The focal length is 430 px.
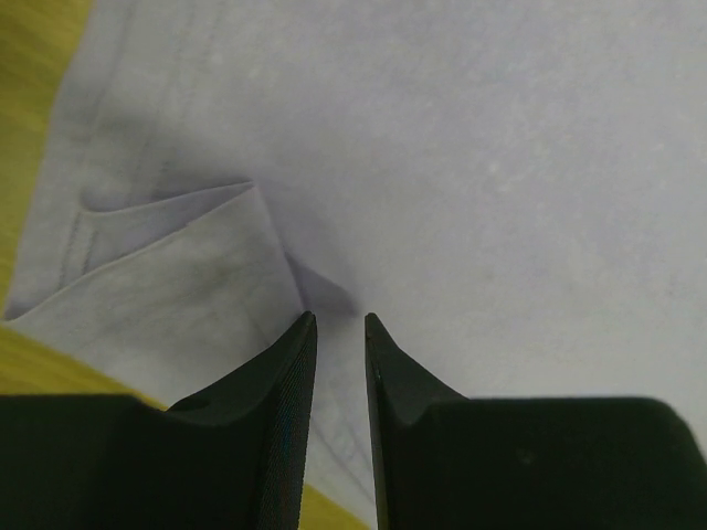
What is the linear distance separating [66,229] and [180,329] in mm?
46

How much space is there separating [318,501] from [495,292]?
0.114 meters

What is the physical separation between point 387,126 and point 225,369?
10.1 centimetres

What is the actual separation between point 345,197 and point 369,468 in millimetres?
115

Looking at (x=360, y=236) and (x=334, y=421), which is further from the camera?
(x=334, y=421)

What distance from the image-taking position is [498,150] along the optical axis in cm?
15.2

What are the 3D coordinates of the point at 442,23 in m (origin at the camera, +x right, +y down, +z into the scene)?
(0.027, -0.078, 0.135)

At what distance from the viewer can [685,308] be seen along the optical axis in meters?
0.194

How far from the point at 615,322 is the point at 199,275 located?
0.566 ft

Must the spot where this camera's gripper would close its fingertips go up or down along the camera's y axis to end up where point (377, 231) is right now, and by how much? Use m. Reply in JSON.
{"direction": "up", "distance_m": 0.032}

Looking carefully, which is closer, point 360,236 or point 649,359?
point 360,236

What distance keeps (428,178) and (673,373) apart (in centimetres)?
16.1

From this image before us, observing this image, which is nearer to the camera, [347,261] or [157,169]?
[157,169]

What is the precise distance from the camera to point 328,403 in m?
0.168

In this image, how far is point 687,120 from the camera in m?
0.165

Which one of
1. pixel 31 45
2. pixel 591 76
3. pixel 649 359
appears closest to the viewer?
pixel 31 45

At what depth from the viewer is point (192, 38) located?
122 millimetres

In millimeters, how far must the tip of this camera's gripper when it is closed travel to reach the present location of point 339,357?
19

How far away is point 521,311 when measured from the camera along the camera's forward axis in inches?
6.88

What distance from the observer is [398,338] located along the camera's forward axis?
166 millimetres

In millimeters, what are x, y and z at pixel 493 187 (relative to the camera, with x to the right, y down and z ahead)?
(49, -30, 155)

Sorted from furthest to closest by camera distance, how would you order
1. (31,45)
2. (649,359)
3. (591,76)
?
(649,359) → (591,76) → (31,45)

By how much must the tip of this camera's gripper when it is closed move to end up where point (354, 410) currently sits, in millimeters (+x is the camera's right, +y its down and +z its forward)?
(5, 37, 22)

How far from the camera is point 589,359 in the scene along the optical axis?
0.190 meters

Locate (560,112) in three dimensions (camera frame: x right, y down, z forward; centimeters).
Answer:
(7.3, -5.6, 15.2)

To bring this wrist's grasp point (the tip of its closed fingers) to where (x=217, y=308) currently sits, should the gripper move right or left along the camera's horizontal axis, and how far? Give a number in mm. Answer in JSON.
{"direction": "left", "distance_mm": 41}

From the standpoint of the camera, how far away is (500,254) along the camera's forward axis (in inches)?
6.47
